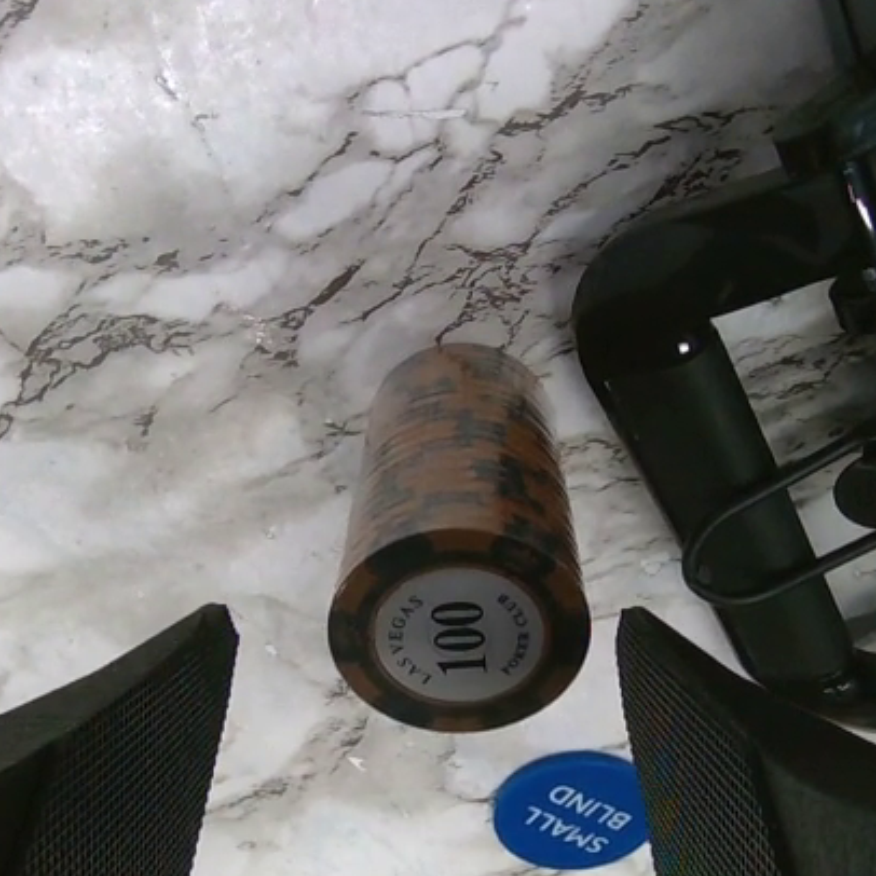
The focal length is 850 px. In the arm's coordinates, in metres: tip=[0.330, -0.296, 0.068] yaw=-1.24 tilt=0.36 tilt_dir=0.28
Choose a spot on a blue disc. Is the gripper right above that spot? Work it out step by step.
Blue disc: pixel (568, 814)
Where the gripper would land: (424, 624)
Offset right in the picture ≈ 0.037 m
Offset up in the picture ≈ -0.107 m
Picture right, in the arm's axes = (cos(yaw), sin(yaw)) = (cos(-1.24), sin(-1.24)) = (0.325, -0.946)
Picture up, in the arm's axes = (-sin(yaw), cos(yaw)) = (0.946, 0.325)
Move = offset right * picture right + offset up * picture up = 0.037 * (0.325, -0.946) + (-0.107) * (0.946, 0.325) = (-0.089, -0.070) m
Goal = tip + move = (0.330, -0.296) + (-0.089, -0.070) = (0.241, -0.366) m
Distance to move = sqrt((-0.089)^2 + (-0.070)^2) = 0.113 m
Lined up (within 0.02 m)? 0.113 >= 0.02, so no
